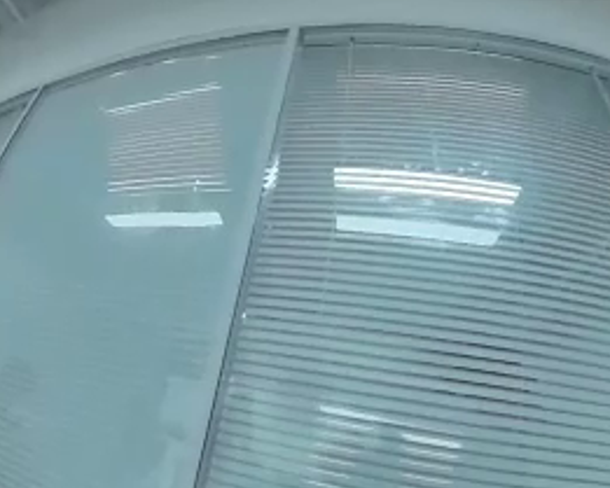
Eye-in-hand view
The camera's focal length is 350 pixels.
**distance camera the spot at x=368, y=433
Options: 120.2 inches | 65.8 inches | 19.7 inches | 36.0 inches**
19.7 inches

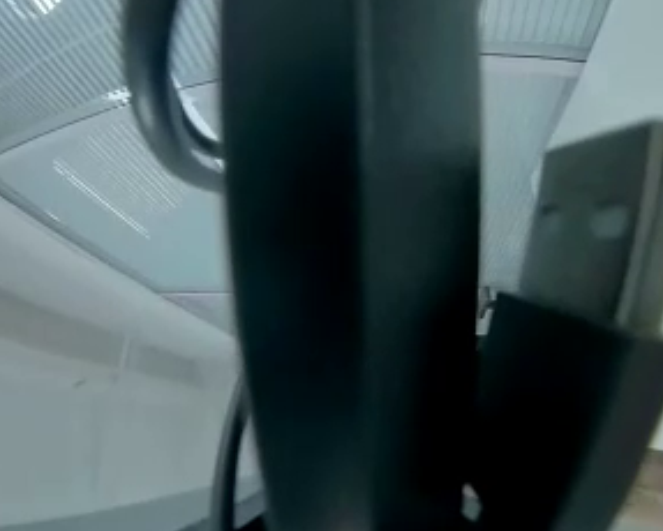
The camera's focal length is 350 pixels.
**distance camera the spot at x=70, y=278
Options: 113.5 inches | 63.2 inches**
63.2 inches

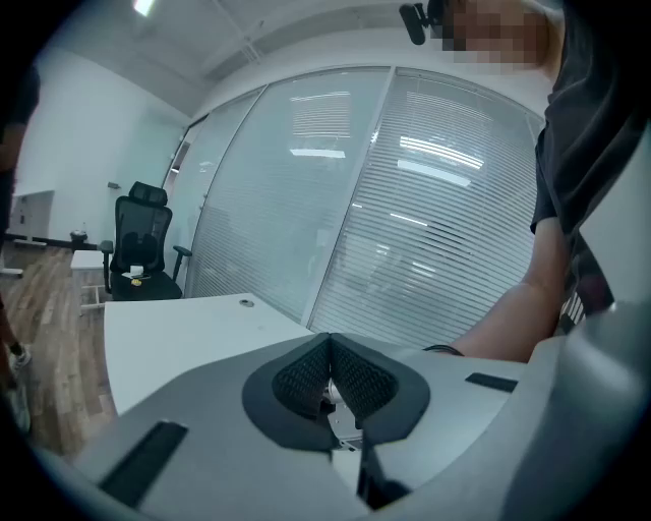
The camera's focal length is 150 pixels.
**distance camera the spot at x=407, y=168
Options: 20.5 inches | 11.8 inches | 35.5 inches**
20.5 inches

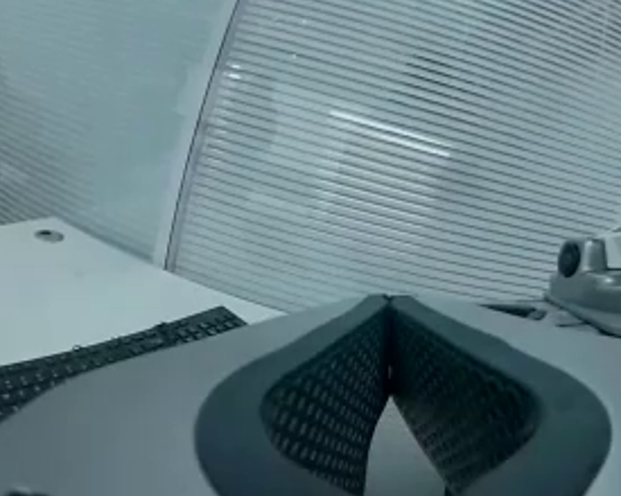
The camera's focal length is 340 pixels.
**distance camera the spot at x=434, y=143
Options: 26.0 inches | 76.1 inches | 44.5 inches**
26.0 inches

